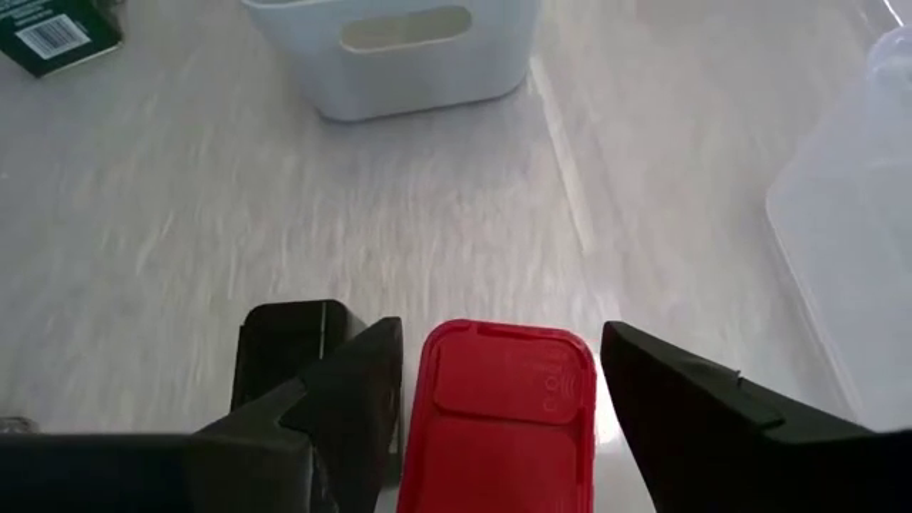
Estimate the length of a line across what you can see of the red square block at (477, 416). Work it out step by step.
Physical size ≈ 4.6 cm
Edge pixels: (411, 415), (593, 419)
Size in the image = √((593 − 411)² + (419 − 415)²) = 182 px
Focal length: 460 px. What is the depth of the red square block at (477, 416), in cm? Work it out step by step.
Depth = focal length × physical size / size in the image = 460 × 4.6 / 182 = 11.6 cm
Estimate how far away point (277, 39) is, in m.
0.206
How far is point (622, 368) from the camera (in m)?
0.094
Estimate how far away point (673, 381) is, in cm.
7.6
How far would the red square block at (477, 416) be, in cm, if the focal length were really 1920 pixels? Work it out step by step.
Depth = focal length × physical size / size in the image = 1920 × 4.6 / 182 = 48.5 cm
